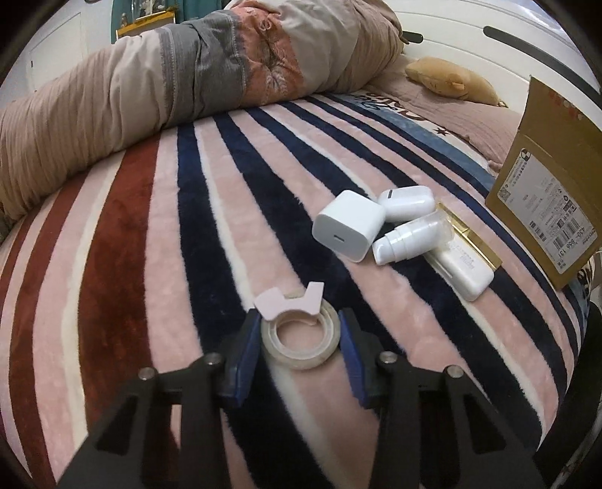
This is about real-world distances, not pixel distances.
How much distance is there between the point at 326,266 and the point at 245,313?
61 millimetres

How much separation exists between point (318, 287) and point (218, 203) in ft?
0.421

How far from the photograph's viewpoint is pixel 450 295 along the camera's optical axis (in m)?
0.139

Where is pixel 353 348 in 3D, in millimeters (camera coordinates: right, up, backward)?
(22, -39, -88)

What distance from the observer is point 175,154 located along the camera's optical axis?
27.3cm

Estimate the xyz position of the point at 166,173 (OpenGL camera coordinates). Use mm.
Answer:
(-164, 99, -237)

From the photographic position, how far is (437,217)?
14.2 centimetres

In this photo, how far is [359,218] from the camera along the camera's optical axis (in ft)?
0.502

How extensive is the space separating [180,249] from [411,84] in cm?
63.6

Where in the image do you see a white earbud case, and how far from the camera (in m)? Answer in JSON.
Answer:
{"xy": [406, 202], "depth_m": 0.166}

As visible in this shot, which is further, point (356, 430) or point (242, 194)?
point (242, 194)

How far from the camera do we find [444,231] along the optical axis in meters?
0.140

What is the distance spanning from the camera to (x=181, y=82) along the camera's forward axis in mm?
267

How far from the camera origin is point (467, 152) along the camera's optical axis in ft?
0.997

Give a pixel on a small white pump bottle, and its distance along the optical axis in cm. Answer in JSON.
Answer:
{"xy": [410, 236], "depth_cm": 14.5}

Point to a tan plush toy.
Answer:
[452,80]

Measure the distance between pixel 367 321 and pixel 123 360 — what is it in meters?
0.156

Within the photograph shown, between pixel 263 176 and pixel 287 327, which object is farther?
pixel 263 176

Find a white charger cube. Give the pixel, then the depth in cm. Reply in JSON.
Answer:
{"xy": [348, 230], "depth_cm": 14.7}

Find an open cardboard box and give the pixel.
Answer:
(546, 202)

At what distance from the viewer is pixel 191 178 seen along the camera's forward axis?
0.227 meters

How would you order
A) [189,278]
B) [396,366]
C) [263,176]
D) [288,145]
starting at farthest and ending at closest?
[288,145]
[263,176]
[189,278]
[396,366]

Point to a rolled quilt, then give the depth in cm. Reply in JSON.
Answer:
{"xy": [169, 86], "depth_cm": 25.8}
